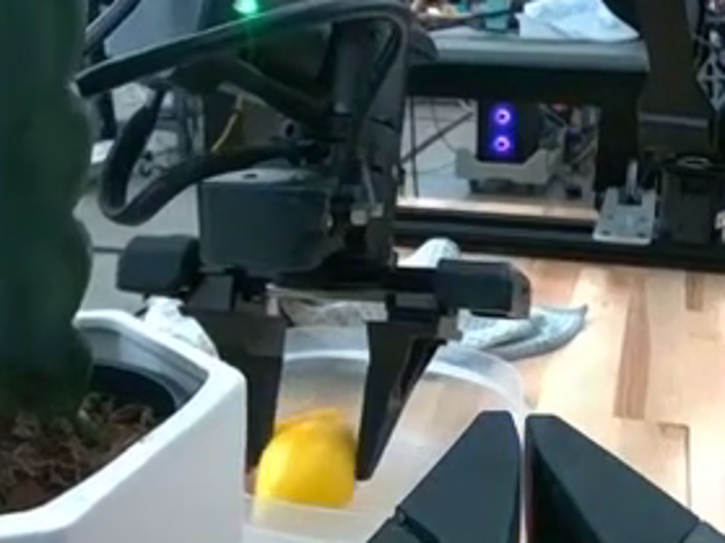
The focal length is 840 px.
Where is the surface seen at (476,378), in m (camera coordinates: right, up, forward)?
(0.068, -0.063, 0.488)

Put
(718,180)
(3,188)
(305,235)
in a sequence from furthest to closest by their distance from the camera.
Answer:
(718,180) → (305,235) → (3,188)

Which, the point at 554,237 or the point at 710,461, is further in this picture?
the point at 554,237

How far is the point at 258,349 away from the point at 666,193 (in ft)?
1.685

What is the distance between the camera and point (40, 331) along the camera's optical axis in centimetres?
22.6

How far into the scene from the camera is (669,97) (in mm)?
665

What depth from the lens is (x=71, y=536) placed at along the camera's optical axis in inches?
7.13

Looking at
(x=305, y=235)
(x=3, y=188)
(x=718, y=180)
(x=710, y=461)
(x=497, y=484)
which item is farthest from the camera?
(x=718, y=180)

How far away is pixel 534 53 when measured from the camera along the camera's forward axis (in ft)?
3.963

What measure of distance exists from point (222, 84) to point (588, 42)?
44.21 inches

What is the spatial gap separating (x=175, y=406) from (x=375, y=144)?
147 mm

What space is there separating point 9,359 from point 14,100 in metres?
0.066

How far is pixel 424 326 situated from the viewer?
0.356m

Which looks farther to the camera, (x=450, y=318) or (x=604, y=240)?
(x=604, y=240)

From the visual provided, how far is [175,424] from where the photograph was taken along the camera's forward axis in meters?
0.225

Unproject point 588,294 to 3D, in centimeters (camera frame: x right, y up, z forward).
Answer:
(19.6, -2.0, 71.1)

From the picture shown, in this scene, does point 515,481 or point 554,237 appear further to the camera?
point 554,237

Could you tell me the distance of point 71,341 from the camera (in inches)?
9.16

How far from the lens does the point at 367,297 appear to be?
1.210ft

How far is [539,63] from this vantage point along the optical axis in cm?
118.9

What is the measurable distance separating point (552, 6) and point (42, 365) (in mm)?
1331

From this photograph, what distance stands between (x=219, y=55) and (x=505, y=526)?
0.258 m

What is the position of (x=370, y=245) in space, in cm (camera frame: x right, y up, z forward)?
(0.4, 1.1, 36.0)
